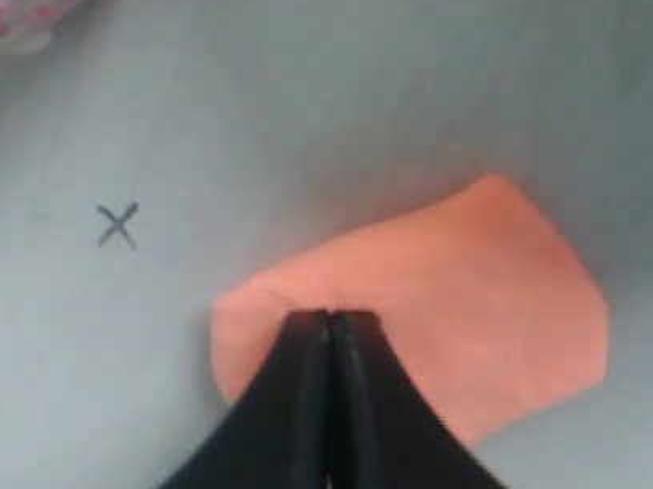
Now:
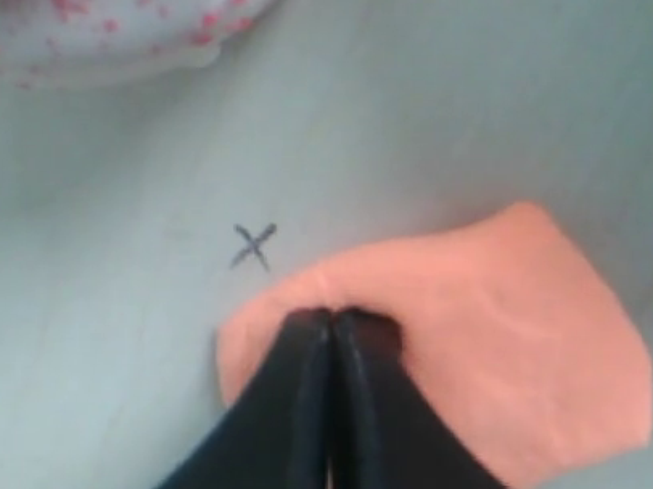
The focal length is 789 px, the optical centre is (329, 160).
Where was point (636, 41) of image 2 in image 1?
[470, 5]
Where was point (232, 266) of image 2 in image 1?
[98, 247]
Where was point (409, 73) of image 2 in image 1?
[253, 47]
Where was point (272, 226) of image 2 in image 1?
[134, 204]
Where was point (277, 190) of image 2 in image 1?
[134, 170]
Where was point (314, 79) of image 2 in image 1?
[160, 58]
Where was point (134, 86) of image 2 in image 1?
out of view
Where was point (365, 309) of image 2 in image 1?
moved
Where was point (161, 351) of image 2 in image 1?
[37, 333]
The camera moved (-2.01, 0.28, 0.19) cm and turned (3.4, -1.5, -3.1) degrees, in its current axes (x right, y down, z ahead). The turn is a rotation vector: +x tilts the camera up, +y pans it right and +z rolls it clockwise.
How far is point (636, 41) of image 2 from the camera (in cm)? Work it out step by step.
In image 1: (470, 5)
Lens distortion: small
Without the rotation = (470, 5) rotated by (-3.4, 1.5, 3.1) degrees = (497, 61)
Parallax in x = 497 - 636 = -139 px
Pixels from centre = 497 - 329 = 168 px
Depth = (focal length * move right - pixels from centre * move ahead) / parallax = (789 * (-2.01) - 168 * 0.19) / (-139) = (-1585.89 - 31.92) / (-139) = -1617.81 / (-139) = 11.6 cm
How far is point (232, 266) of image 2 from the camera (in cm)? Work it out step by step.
In image 1: (98, 247)
Lens distortion: small
Without the rotation = (98, 247) rotated by (-3.4, 1.5, 3.1) degrees = (113, 282)
Parallax in x = 113 - 232 = -119 px
Pixels from centre = 113 - 329 = -216 px
Depth = (focal length * move right - pixels from centre * move ahead) / parallax = (789 * (-2.01) - (-216) * 0.19) / (-119) = (-1585.89 - (-41.04)) / (-119) = -1544.85 / (-119) = 13.0 cm
